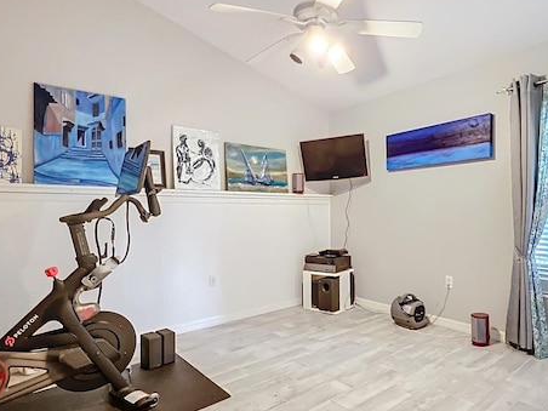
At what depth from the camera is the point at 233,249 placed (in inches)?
157

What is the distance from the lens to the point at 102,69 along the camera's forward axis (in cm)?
340

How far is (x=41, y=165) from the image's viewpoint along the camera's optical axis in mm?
3115

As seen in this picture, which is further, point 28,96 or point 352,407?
point 28,96

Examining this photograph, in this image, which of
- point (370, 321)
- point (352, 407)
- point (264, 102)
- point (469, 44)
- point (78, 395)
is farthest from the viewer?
point (264, 102)

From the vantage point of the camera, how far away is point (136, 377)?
2.72 metres

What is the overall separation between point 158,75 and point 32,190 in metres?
1.47

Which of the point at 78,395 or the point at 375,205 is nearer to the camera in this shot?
the point at 78,395

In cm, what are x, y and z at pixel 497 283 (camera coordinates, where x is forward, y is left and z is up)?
(300, -196, -68)

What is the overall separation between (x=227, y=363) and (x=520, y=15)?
11.1 ft

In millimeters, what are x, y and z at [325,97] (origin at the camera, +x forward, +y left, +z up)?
(4471, -646, 1302)

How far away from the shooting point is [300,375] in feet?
8.31

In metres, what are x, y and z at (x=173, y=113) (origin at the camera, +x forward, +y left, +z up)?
(3.74, 0.93, 0.88)

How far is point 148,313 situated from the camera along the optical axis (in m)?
3.48

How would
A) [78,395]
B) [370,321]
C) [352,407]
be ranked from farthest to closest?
[370,321] → [78,395] → [352,407]

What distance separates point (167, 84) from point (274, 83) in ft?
4.14

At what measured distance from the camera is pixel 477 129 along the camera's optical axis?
10.3 feet

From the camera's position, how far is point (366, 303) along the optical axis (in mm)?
4226

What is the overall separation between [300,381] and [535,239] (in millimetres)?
2090

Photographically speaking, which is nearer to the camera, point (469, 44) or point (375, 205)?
point (469, 44)

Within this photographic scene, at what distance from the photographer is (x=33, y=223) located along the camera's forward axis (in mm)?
3035

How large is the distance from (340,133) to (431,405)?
3.35m

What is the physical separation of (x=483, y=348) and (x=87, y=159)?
3619 mm
